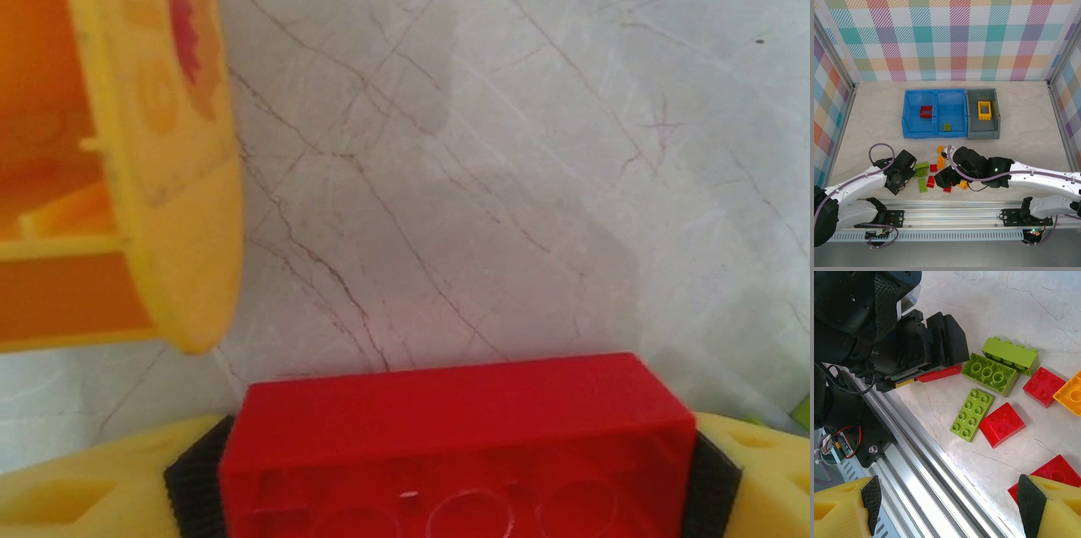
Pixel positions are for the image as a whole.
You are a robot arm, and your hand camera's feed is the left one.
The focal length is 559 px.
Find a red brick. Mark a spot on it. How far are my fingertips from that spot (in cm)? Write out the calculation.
Where the fingertips would meet: pixel (450, 442), depth ≈ 9.3 cm
Red brick: pixel (454, 435), depth ≈ 7.5 cm
Ahead = object depth - fingertip depth = 7.5 - 9.3 = -1.8 cm
Right of the fingertips ≈ 0.0 cm
Down from the fingertips ≈ -0.8 cm
Total distance = √(ahead² + right² + down²) = √((-1.8)² + 0.0² + (-0.8)²) = 2.0 cm
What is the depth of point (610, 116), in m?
0.087
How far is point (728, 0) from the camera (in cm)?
8.5
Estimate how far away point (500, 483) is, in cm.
7.7
